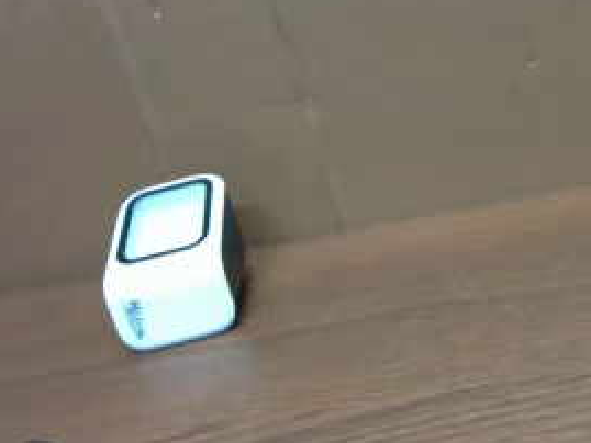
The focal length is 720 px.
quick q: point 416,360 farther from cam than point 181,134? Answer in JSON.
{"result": false}

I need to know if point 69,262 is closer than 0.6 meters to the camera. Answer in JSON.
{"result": false}

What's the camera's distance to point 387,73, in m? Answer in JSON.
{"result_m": 0.598}

